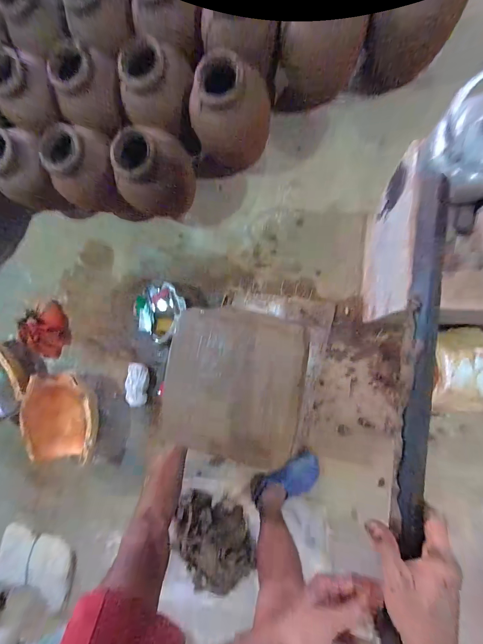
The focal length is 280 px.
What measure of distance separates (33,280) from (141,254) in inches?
21.67

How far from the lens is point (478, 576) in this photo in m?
1.062

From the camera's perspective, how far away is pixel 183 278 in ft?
3.488

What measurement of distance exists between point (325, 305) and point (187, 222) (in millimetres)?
597

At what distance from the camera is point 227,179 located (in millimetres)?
1026

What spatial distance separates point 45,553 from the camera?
1.137 meters

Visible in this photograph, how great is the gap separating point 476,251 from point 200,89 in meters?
0.801

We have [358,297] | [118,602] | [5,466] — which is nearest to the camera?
[118,602]

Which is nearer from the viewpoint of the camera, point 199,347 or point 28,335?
point 199,347

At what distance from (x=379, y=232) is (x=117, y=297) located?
96.0 centimetres

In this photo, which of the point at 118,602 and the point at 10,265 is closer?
the point at 118,602

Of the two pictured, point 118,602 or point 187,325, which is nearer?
point 118,602

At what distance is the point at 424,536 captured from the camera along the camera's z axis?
31.7 cm

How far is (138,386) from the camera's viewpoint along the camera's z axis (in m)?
1.057

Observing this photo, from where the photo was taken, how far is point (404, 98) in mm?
866

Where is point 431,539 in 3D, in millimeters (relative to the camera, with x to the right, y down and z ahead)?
(211, 242, 311)

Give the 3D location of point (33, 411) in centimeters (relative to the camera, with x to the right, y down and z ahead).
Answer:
(-80.4, 34.6, 107.8)

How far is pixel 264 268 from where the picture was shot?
3.411 ft

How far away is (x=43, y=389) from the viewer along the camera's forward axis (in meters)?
1.084

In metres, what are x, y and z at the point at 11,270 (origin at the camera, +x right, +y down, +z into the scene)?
(-1.009, -0.225, 1.227)

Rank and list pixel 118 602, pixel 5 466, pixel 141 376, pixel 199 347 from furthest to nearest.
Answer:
pixel 5 466 → pixel 141 376 → pixel 199 347 → pixel 118 602

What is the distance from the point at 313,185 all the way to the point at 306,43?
400 mm

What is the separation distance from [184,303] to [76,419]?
27.58 inches
